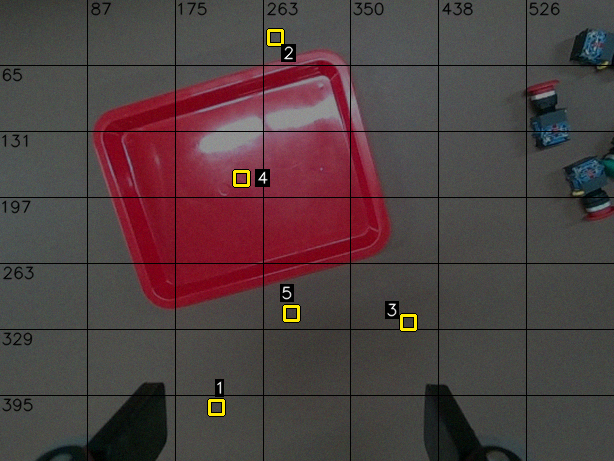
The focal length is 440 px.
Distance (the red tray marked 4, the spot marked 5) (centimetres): 19.4
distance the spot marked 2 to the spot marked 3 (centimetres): 41.3
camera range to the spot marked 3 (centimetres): 59.7
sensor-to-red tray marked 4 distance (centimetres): 58.0
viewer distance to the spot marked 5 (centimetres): 60.3
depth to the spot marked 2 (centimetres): 55.6
